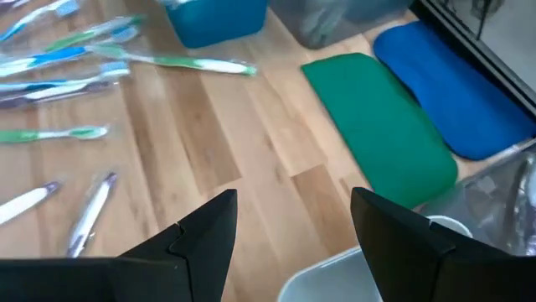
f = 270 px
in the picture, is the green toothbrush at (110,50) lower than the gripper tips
no
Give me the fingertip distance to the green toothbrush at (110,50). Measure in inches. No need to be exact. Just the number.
13
